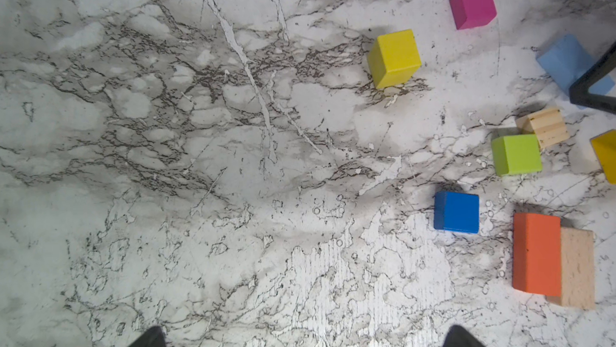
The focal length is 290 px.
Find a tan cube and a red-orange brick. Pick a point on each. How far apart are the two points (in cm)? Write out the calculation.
Tan cube: at (544, 123), depth ≈ 24.6 cm
Red-orange brick: at (535, 252), depth ≈ 23.0 cm
Offset across the image ≈ 10.2 cm
Depth offset = 24.6 - 23.0 = 1.6 cm
Total distance = √(offset across the image² + depth offset²) = √(10.2² + 1.6²) = 10.3 cm
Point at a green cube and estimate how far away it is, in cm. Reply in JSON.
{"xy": [516, 149], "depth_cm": 24.0}
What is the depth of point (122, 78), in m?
0.240
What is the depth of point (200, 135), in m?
0.239
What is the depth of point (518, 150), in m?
0.240
